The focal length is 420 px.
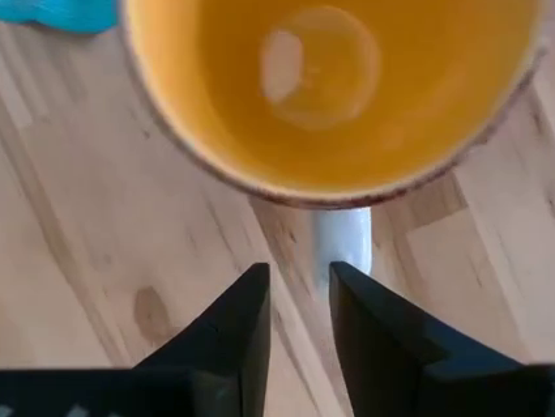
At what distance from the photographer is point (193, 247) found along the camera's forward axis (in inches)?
7.72

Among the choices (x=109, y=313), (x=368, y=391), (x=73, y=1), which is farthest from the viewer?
(x=109, y=313)

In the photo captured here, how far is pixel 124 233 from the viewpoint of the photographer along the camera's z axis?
197 mm

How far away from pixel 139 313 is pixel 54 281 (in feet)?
0.147

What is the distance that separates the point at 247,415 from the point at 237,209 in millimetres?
132

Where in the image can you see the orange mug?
(329,77)

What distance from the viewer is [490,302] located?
19.1cm

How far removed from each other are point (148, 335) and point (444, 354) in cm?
17.0

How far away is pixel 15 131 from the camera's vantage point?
19.6cm

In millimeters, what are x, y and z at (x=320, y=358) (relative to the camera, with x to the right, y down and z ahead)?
(20, 70, 198)

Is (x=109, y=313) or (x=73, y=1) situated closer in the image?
(x=73, y=1)

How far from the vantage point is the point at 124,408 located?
35 mm

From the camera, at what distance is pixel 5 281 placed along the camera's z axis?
0.669ft

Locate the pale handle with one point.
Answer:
(342, 238)

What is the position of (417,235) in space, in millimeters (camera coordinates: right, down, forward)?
(62, 12, 189)

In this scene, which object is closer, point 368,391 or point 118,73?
point 368,391

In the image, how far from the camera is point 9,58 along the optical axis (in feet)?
0.632

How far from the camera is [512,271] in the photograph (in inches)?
7.43

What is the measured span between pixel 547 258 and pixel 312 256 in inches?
4.03
